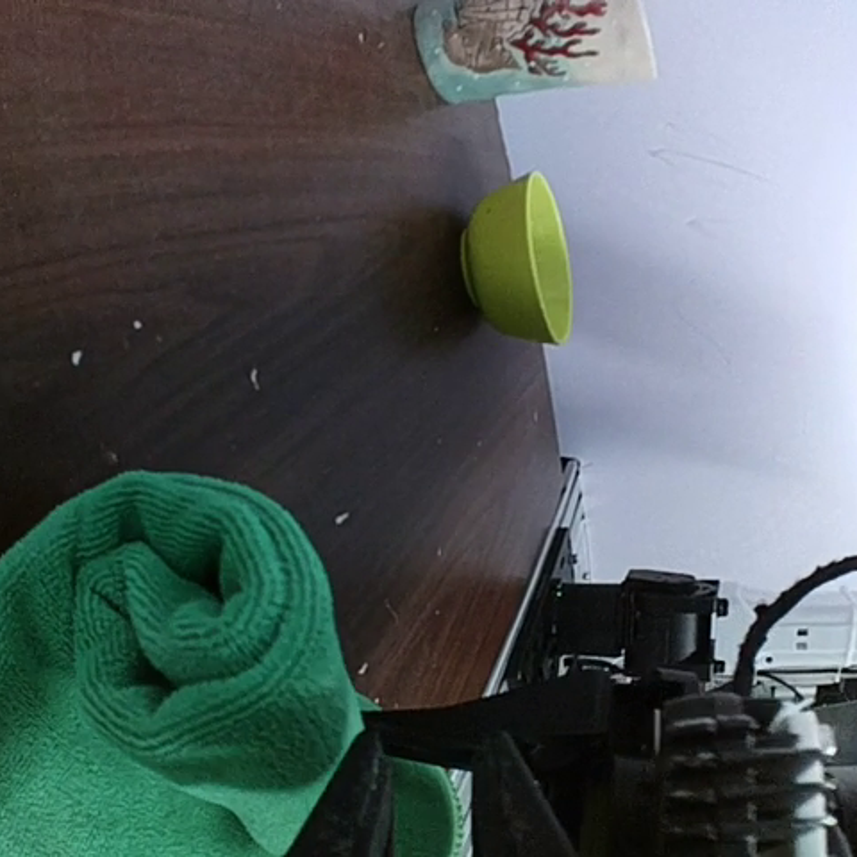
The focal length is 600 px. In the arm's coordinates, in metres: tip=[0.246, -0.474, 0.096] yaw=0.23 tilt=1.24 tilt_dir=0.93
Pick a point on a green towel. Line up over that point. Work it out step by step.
Green towel: at (136, 691)
Going straight down, the gripper lands at: (433, 757)
Offset right in the image ~ -0.022 m
Offset up in the image ~ 0.008 m
Image right, in the arm's axes = (cos(yaw), sin(yaw)) = (cos(0.23), sin(0.23)) = (0.974, 0.228)
Image up, in the arm's axes = (-sin(yaw), cos(yaw)) = (-0.228, 0.974)
Move = offset right * image right + offset up * image up = -0.022 * (0.974, 0.228) + 0.008 * (-0.228, 0.974) = (-0.023, 0.003) m
New position = tip + move = (0.246, -0.474) + (-0.023, 0.003) = (0.223, -0.471) m
Distance to move = sqrt((-0.023)**2 + 0.003**2) = 0.023 m
Lined up already (within 0.02 m)? 0.023 >= 0.02, so no
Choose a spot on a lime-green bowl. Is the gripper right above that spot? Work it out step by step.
Lime-green bowl: at (513, 245)
Going straight down, the gripper lands at: (433, 757)
Offset right in the image ~ 0.187 m
Offset up in the image ~ 0.214 m
Image right, in the arm's axes = (cos(yaw), sin(yaw)) = (cos(0.23), sin(0.23)) = (0.974, 0.228)
Image up, in the arm's axes = (-sin(yaw), cos(yaw)) = (-0.228, 0.974)
Move = offset right * image right + offset up * image up = 0.187 * (0.974, 0.228) + 0.214 * (-0.228, 0.974) = (0.133, 0.251) m
New position = tip + move = (0.246, -0.474) + (0.133, 0.251) = (0.379, -0.223) m
Distance to move = sqrt(0.133**2 + 0.251**2) = 0.284 m
Lined up (within 0.02 m)? 0.284 >= 0.02, so no
